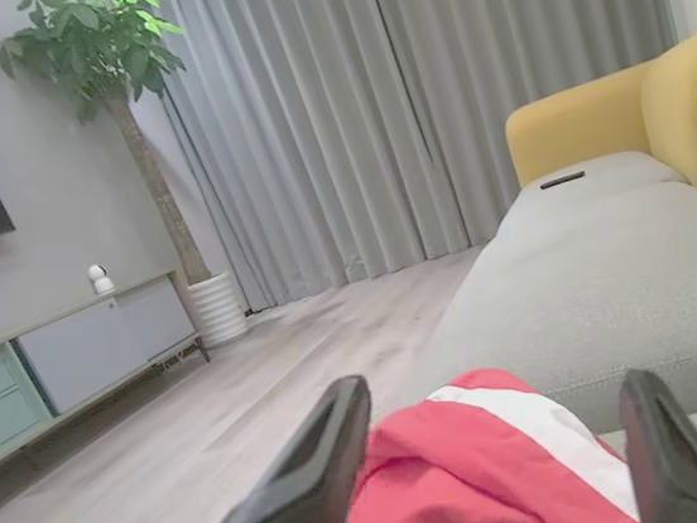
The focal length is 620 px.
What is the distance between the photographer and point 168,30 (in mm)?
3737

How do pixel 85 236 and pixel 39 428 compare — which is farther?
pixel 85 236

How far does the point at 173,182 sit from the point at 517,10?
7.395ft

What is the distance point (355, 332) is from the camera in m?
2.71

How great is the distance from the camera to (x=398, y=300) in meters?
3.08

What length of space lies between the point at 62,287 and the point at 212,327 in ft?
2.36

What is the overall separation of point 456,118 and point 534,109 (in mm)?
942

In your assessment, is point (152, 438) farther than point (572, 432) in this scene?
Yes

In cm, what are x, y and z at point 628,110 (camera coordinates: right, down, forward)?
(117.3, -65.1, 255.0)

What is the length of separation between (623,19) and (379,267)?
2.02 meters

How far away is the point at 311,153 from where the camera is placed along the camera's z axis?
4.07 metres

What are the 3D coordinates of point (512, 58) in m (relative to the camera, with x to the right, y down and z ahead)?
(0.920, -1.143, 3.557)

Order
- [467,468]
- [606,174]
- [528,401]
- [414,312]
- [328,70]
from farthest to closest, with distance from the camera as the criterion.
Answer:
[328,70]
[414,312]
[606,174]
[528,401]
[467,468]

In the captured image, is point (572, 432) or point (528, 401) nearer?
point (572, 432)

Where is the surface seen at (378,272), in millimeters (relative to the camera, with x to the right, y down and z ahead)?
(195, 70, 4089)

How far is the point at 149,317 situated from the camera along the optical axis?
3.04 m

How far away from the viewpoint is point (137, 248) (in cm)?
369.3

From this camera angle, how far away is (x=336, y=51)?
3.89 meters

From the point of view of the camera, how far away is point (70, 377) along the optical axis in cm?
256.1

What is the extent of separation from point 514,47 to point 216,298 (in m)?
2.15

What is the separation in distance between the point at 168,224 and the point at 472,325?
301.5 cm

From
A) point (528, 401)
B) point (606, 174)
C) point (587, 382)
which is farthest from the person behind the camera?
point (606, 174)

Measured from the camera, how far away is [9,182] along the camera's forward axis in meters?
3.14
